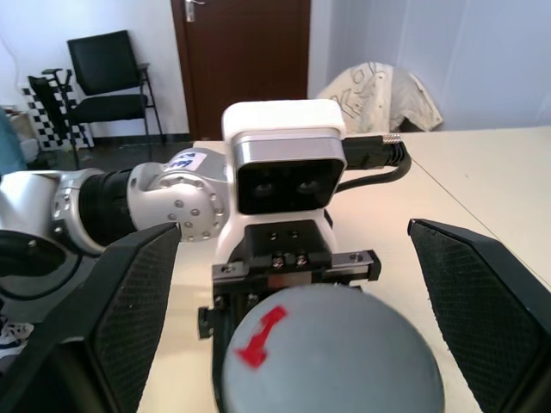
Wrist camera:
Query: What's the depth of point [342, 401] in this frame?
Result: 7.2 centimetres
Query: Work out how far point [348, 256] is from the camera's viewpoint.
Result: 15.4 centimetres
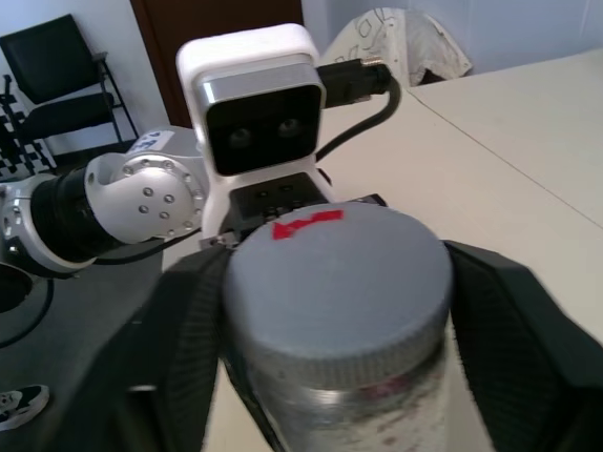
Query: What's the depth of point [216, 272] in this frame?
Result: 9.0 centimetres
Query: Work out how far point [317, 237] is from the camera's viewpoint.
Result: 9.5 centimetres
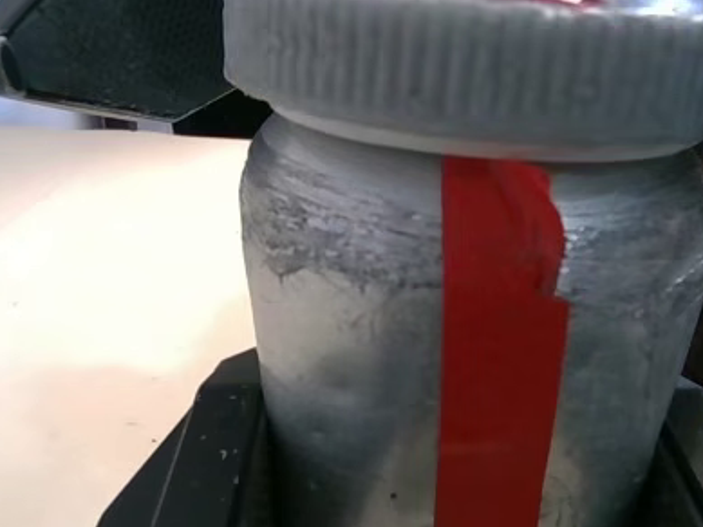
Query: What's the depth of point [606, 327] in this frame?
Result: 5.7 centimetres
Query: Work out how far point [483, 511] is from the camera's viewpoint.
Result: 6.3 centimetres
